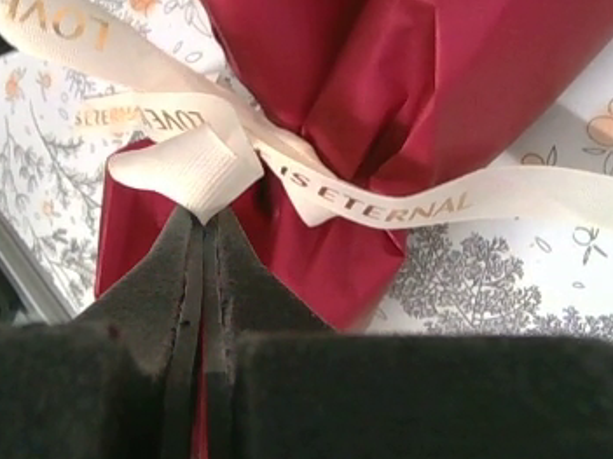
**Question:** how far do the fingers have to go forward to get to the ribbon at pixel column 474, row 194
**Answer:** 6.4 cm

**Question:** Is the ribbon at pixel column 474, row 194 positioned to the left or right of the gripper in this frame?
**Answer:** Right

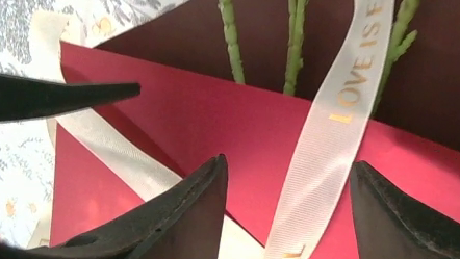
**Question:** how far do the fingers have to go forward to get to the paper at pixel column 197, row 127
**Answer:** 3.7 cm

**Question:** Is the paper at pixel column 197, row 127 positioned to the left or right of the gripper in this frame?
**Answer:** Left

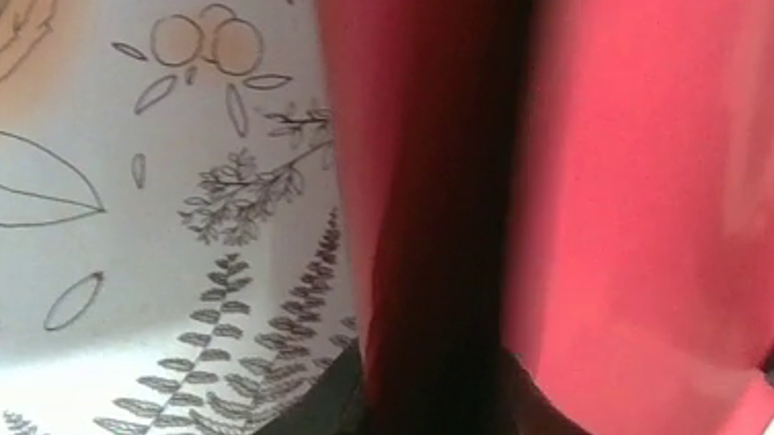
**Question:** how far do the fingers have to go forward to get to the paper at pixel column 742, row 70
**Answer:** 6.6 cm

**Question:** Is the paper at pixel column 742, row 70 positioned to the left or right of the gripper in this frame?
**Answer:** Right

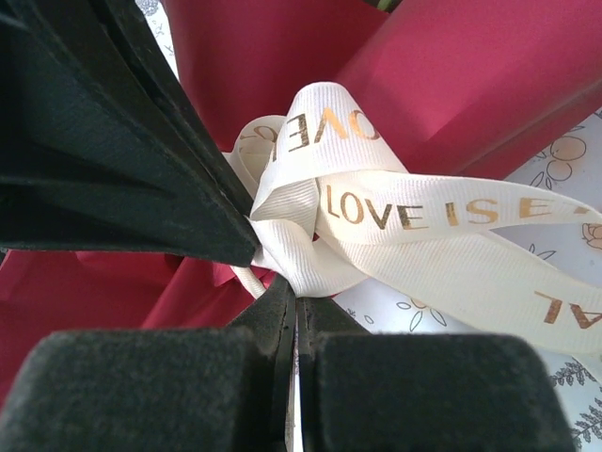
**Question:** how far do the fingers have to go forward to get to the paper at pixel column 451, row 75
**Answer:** 1.6 cm

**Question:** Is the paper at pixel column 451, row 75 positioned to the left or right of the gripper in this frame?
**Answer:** Right

